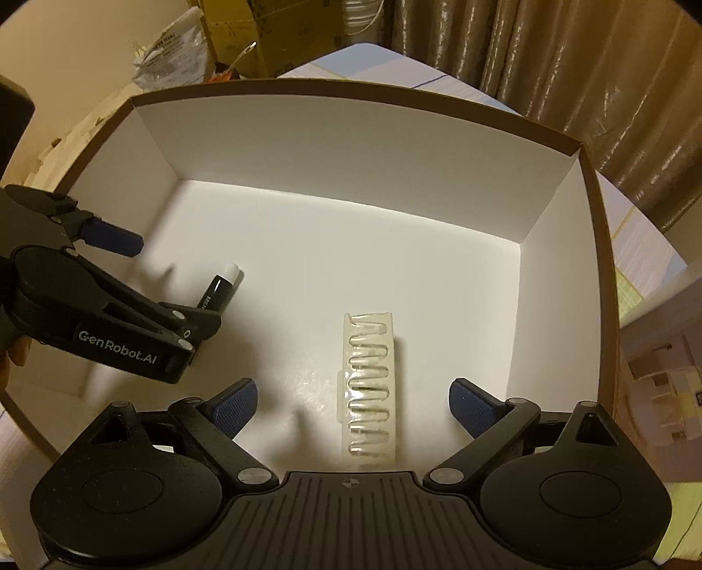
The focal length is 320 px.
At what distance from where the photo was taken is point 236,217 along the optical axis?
0.857ft

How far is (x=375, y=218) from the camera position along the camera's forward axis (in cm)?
24.7

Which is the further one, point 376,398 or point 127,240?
point 127,240

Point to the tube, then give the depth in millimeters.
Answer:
[223, 285], 227 millimeters

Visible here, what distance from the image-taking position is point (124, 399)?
21.2 cm

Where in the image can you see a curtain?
(570, 65)

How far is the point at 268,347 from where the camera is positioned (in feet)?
0.719

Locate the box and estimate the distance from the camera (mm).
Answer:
(351, 144), 194 mm

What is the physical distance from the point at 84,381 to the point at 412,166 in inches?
12.68

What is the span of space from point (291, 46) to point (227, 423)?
3.567 ft

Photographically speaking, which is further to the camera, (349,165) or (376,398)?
(349,165)

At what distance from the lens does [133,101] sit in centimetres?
18.9

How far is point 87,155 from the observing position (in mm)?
174

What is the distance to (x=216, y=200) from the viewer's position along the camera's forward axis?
0.271m

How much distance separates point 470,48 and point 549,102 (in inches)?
13.89

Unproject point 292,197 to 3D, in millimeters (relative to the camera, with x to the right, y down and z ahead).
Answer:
(-44, -88, 263)

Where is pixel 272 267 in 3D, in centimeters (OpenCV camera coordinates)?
(-5.5, -2.6, 24.1)

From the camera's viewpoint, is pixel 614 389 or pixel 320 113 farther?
pixel 320 113

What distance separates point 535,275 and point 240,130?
0.756 feet

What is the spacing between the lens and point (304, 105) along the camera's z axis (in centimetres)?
17.2
